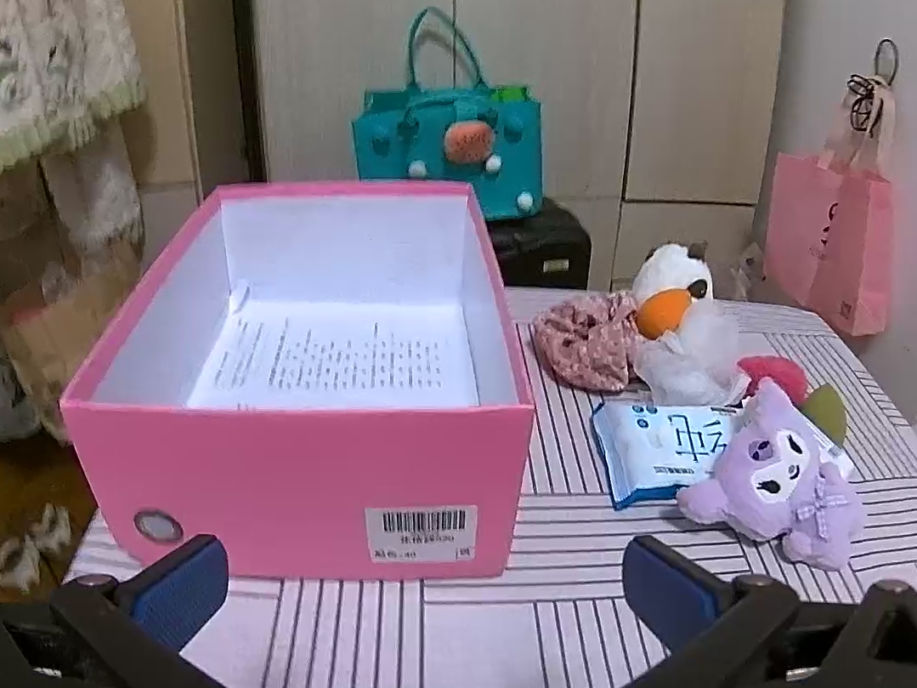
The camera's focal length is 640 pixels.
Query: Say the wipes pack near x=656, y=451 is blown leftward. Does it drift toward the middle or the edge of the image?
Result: the middle
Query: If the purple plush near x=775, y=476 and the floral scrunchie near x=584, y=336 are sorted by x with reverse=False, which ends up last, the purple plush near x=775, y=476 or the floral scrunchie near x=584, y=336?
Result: the purple plush
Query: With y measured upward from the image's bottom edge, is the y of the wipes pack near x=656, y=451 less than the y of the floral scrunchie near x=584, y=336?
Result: yes
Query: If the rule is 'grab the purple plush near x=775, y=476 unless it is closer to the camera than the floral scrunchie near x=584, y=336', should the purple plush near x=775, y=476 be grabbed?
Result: no
